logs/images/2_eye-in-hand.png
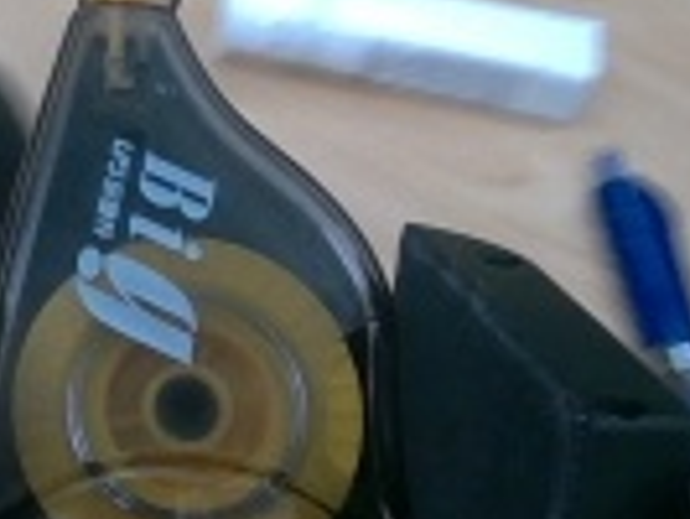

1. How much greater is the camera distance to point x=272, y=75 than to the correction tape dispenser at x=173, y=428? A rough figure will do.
Approximately 202 mm
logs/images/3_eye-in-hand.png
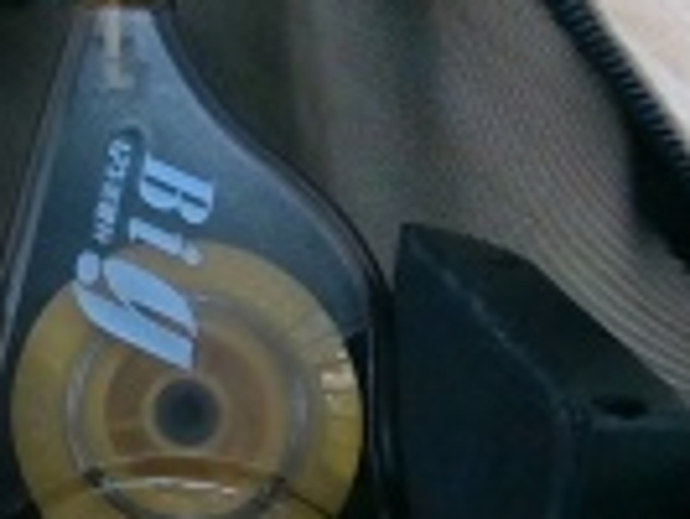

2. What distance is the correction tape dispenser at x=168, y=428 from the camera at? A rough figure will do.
Approximately 92 mm
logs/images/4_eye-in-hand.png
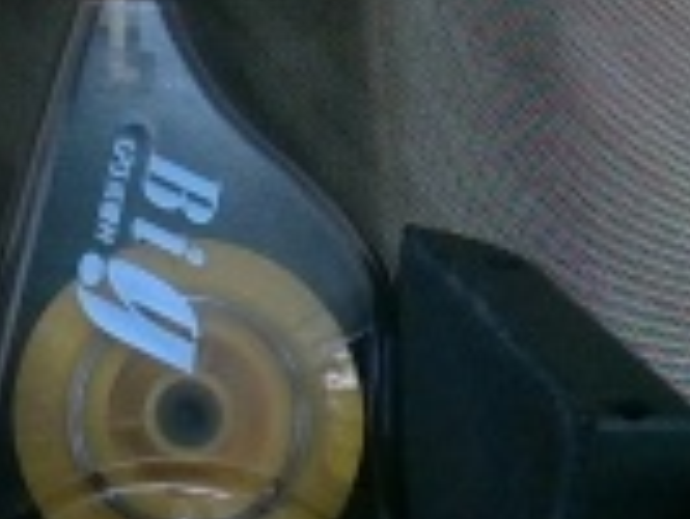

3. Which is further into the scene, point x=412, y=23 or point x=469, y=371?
Point x=412, y=23
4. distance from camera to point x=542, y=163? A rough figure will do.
Approximately 156 mm
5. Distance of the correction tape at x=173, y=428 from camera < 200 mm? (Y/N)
Y
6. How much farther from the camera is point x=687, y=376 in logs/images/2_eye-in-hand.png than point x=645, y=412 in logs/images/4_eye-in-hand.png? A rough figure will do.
182 mm
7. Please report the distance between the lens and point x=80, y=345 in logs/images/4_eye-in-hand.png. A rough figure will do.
Approximately 91 mm
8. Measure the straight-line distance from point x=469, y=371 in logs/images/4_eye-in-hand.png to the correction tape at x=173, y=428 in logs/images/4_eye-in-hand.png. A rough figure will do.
Approximately 23 mm
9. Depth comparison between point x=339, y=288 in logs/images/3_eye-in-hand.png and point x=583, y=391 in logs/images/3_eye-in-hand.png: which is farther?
Point x=339, y=288 in logs/images/3_eye-in-hand.png
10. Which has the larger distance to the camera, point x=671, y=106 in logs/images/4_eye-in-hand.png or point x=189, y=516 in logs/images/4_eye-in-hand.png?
Point x=671, y=106 in logs/images/4_eye-in-hand.png
